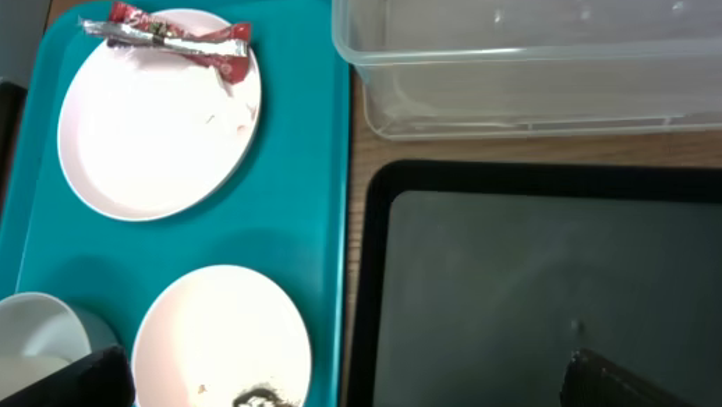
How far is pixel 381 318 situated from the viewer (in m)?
0.307

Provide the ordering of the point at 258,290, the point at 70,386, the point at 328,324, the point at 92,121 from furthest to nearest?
1. the point at 92,121
2. the point at 328,324
3. the point at 258,290
4. the point at 70,386

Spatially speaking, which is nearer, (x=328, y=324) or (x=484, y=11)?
(x=328, y=324)

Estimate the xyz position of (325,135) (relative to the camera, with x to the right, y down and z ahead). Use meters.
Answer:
(-0.028, -0.052, 0.351)

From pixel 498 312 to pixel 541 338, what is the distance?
0.096 ft

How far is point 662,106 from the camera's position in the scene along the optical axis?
0.297 metres

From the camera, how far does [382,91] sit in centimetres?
29.5

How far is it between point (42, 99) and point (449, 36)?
0.370 m

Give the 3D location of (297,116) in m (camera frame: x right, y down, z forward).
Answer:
(-0.051, -0.069, 0.360)

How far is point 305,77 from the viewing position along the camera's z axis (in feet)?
1.205

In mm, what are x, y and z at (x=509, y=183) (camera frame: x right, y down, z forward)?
(99, -14, 307)

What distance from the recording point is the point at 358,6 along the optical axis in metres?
0.288

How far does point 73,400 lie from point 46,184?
39.8cm

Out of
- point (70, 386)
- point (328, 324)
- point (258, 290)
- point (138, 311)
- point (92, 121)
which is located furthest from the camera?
point (92, 121)

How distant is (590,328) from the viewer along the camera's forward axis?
0.927 ft

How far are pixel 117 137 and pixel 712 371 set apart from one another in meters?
0.456

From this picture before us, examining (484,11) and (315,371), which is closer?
(315,371)

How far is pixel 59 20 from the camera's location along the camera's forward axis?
1.368 ft

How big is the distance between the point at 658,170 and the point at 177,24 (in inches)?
14.86

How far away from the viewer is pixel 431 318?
0.991 ft

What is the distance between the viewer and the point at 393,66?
24.6 centimetres

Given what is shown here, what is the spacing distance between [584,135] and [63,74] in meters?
0.456

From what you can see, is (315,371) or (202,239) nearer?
(315,371)
